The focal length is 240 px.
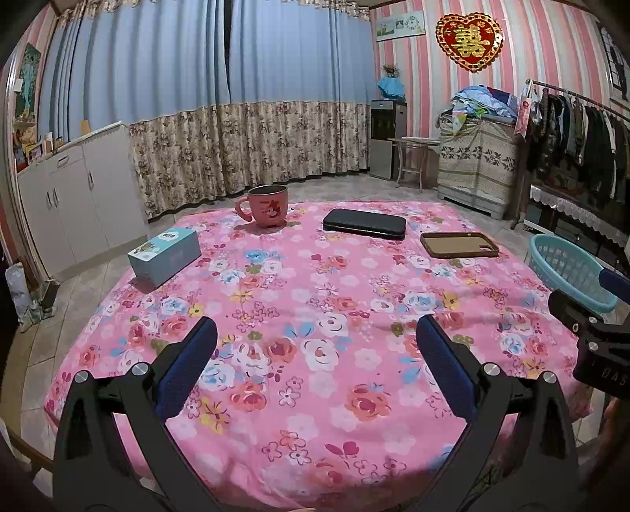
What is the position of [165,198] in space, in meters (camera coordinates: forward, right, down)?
(1.973, -1.417, -0.494)

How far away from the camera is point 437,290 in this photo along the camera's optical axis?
0.904 ft

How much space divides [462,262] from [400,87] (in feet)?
9.846

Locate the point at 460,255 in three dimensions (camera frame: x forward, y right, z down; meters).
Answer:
(0.351, 0.240, 0.008)

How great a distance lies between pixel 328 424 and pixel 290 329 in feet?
0.357

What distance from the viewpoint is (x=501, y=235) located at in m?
1.469

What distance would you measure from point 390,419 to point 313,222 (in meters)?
0.386

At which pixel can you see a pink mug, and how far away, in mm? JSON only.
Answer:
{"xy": [266, 208], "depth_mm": 447}

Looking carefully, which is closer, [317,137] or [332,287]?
[332,287]

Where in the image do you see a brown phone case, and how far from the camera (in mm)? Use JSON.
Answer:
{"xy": [459, 245], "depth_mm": 386}

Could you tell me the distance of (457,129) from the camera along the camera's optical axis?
172.4cm

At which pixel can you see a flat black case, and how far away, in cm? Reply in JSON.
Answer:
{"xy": [364, 223], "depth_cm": 44.1}

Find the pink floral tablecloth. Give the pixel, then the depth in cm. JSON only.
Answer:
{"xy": [315, 413], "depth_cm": 15.7}

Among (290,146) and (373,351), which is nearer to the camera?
(373,351)

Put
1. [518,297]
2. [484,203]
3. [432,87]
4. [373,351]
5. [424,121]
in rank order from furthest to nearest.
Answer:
[424,121] → [432,87] → [484,203] → [518,297] → [373,351]

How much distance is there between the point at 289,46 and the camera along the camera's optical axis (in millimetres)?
1952

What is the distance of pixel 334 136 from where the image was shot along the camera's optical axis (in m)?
2.733

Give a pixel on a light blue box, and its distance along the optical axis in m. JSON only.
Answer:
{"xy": [165, 254], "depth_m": 0.314}

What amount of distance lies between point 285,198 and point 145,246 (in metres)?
0.271

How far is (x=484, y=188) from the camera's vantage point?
1.742 m

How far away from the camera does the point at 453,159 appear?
6.278 feet

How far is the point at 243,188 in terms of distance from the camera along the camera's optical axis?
239.1cm
